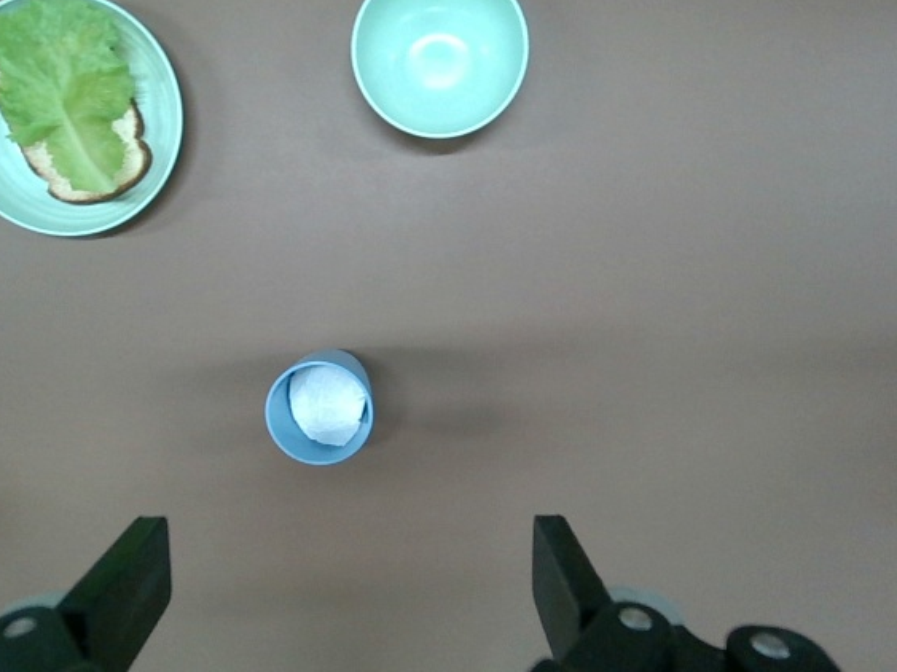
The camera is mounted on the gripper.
If I widen the canvas only on the side opposite where the sky blue tapered plastic cup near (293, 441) lies relative to the gripper, do I extend the left or right edge?
right

In a horizontally flipped print of this photo, which half, left or right, should you tell a friend to check for the sky blue tapered plastic cup?
right

